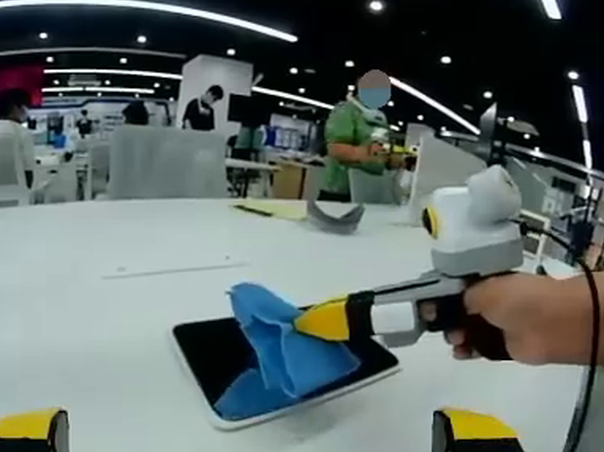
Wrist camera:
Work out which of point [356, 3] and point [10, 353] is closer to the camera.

point [10, 353]

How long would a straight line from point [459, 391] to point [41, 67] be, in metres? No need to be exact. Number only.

3.2

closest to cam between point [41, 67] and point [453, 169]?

point [453, 169]

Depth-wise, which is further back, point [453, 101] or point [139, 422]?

point [453, 101]

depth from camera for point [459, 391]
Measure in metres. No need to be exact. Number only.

0.3

